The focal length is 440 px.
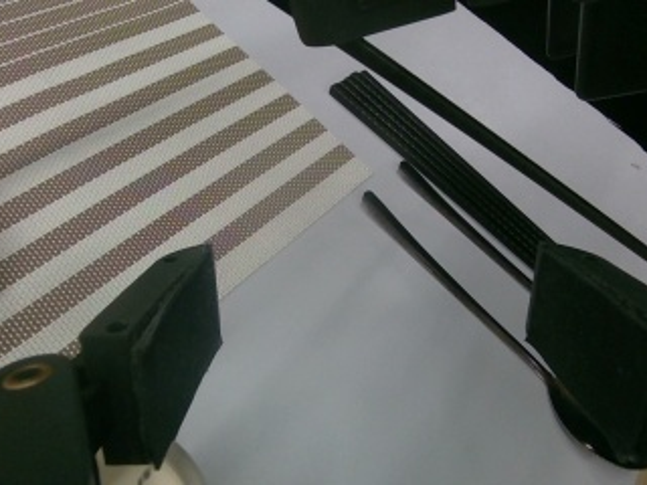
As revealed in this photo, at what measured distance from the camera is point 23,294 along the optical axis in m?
0.17

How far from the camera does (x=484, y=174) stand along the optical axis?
0.27 meters

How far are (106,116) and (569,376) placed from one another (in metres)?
0.23

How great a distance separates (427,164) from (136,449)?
230 mm

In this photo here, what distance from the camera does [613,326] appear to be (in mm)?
72

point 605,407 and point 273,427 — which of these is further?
point 273,427

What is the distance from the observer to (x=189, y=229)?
20.6 centimetres

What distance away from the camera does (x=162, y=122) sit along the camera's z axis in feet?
0.75

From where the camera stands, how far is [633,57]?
0.331ft

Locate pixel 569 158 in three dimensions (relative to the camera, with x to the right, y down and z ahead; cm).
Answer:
(17.2, -5.9, 30.3)

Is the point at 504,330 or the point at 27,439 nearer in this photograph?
the point at 27,439

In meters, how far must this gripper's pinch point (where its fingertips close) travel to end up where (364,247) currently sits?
0.11

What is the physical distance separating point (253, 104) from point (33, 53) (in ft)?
0.37

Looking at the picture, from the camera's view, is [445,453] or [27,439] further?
[445,453]

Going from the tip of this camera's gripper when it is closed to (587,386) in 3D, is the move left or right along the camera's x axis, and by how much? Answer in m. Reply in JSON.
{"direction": "right", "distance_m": 0.037}

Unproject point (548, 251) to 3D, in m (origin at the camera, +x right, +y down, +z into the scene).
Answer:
(0.047, 0.002, 0.090)

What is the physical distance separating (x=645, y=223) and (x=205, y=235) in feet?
0.95

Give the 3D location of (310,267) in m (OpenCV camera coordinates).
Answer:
(-0.006, 0.012, 0.213)

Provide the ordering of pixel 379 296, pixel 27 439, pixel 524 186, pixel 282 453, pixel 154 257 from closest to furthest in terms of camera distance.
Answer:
pixel 27 439 → pixel 282 453 → pixel 154 257 → pixel 379 296 → pixel 524 186

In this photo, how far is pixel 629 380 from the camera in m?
0.07

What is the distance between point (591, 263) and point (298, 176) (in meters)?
0.17

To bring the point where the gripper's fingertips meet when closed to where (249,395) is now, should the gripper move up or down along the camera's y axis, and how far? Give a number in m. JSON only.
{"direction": "down", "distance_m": 0.055}

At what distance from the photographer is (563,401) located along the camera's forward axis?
211mm

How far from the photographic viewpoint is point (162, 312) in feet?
0.24

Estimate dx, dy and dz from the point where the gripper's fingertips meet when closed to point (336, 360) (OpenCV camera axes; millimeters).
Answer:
(-6, 45, 83)

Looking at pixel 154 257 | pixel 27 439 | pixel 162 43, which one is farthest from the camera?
pixel 162 43

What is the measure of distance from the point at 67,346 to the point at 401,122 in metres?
0.21
